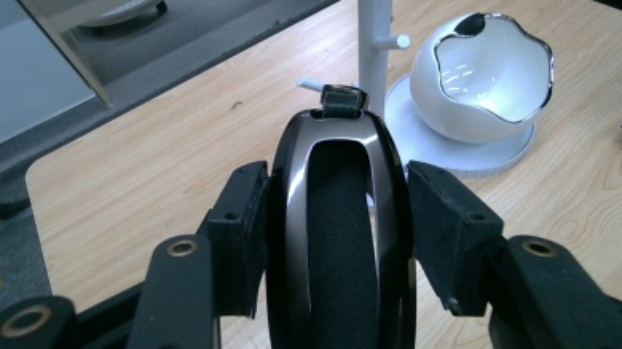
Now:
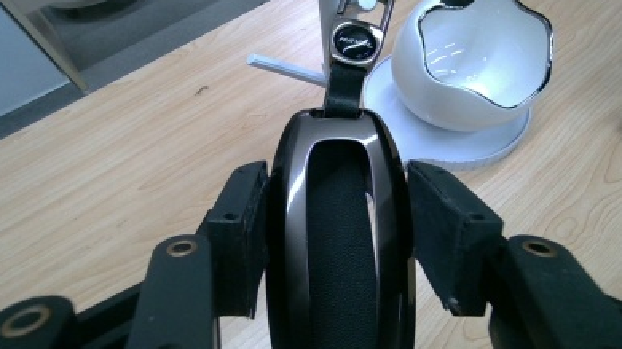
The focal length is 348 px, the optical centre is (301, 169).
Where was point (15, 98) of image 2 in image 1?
[45, 110]
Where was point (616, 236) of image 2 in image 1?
[613, 236]
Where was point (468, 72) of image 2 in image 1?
[478, 90]
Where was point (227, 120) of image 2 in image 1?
[260, 132]
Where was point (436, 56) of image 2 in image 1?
[449, 76]
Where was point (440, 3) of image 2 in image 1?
[453, 32]
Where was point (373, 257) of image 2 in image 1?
moved
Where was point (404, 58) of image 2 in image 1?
[421, 77]
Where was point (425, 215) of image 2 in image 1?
on the gripper
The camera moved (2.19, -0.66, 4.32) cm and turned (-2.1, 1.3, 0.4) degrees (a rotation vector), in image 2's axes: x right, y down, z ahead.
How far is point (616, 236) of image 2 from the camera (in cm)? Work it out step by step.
Match in image 1: (613, 236)
Lens distortion: small
Without the rotation = (613, 236) rotated by (2.1, -1.3, -0.4) degrees = (598, 220)
Parallax in x = 598 - 616 = -18 px
Pixels from centre = 598 - 301 = 297 px
Depth = (focal length * move right - pixels from centre * move ahead) / parallax = (348 * 2.19 - 297 * 4.32) / (-18) = (762.12 - 1283.04) / (-18) = -520.92 / (-18) = 28.9 cm
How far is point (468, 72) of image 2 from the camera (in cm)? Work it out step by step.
Match in image 1: (478, 90)
Lens distortion: small
Without the rotation = (478, 90) rotated by (2.1, -1.3, -0.4) degrees = (469, 76)
Parallax in y = 76 - 72 = 4 px, too small to triangulate
Estimated depth ≈ 35.5 cm
